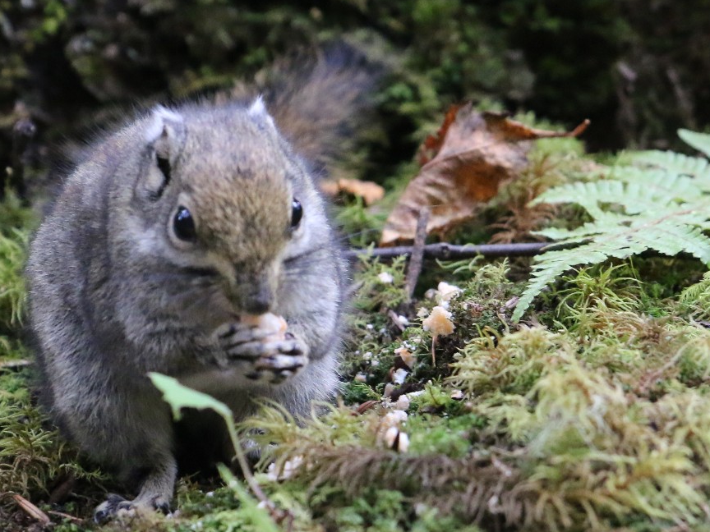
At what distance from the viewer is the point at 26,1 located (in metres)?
5.84

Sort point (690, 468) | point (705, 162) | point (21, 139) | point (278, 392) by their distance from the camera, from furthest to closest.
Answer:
point (21, 139)
point (705, 162)
point (278, 392)
point (690, 468)

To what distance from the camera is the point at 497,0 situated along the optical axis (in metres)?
6.16

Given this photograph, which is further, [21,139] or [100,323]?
[21,139]

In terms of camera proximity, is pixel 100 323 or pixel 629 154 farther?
pixel 629 154

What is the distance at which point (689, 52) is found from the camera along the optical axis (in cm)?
589

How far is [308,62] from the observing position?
215 inches

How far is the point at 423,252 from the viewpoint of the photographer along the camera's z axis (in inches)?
184

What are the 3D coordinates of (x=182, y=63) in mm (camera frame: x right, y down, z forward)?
(-894, -1044, 6060)

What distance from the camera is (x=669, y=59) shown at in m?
5.92

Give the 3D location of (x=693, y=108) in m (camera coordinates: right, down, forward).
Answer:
(1.66, -0.77, 5.91)

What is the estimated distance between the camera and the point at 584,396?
3098 mm

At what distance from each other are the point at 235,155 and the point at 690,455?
1585 millimetres

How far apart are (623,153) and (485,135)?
0.61 metres

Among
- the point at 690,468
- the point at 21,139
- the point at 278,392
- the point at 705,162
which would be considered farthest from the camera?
the point at 21,139

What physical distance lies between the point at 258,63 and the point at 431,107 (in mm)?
897

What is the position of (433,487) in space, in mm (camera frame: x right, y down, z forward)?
(205, 581, 3083)

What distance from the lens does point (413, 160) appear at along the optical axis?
595cm

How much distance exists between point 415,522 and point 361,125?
2.82 metres

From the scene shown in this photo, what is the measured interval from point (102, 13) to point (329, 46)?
1177mm

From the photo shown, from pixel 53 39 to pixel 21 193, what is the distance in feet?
2.65

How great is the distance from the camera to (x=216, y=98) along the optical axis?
5.42 metres
